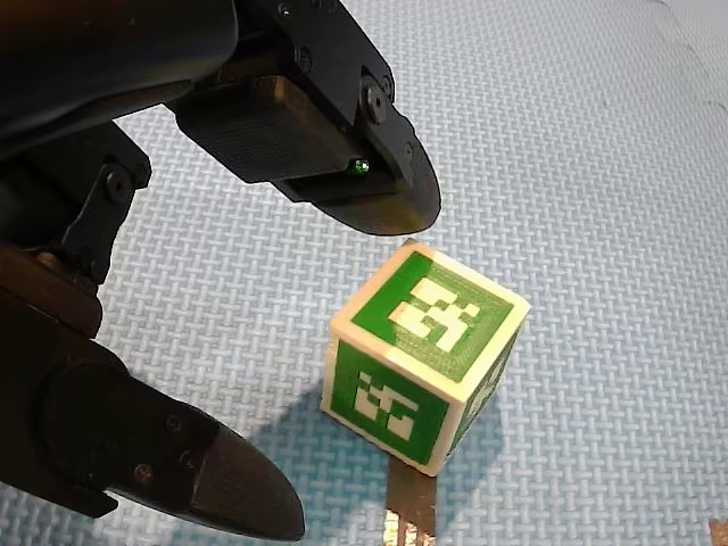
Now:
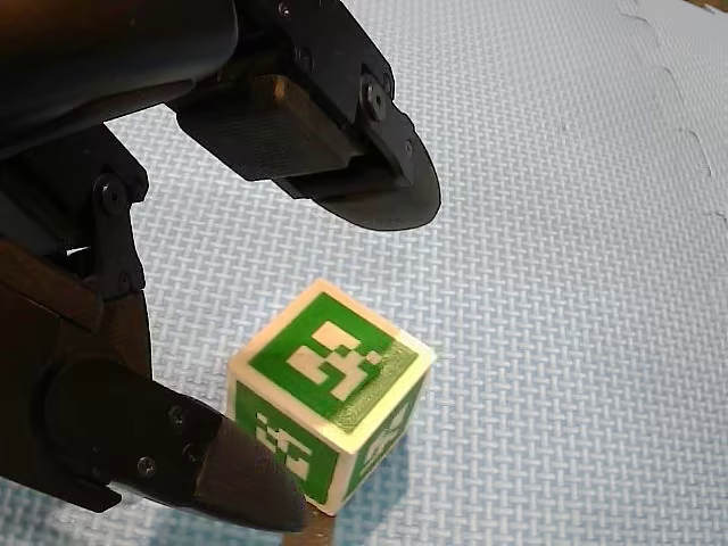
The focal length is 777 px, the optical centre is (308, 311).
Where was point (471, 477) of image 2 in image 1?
[562, 431]
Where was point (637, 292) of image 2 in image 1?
[692, 252]
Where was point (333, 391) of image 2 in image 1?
[438, 343]
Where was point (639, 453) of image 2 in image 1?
[712, 401]
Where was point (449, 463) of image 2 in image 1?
[540, 419]
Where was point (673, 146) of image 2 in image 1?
[706, 117]
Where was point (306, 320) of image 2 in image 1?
[402, 278]
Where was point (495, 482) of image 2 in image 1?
[585, 435]
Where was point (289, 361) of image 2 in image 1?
[391, 317]
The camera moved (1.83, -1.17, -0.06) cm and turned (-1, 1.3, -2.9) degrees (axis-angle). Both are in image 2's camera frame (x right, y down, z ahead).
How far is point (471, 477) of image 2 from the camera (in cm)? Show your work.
In image 1: (562, 431)
Lens distortion: too large to triangulate
Depth by eye ~ 19.2 cm
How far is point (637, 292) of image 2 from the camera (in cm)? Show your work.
In image 1: (692, 252)
Lens distortion: too large to triangulate
Depth by eye ~ 24.5 cm
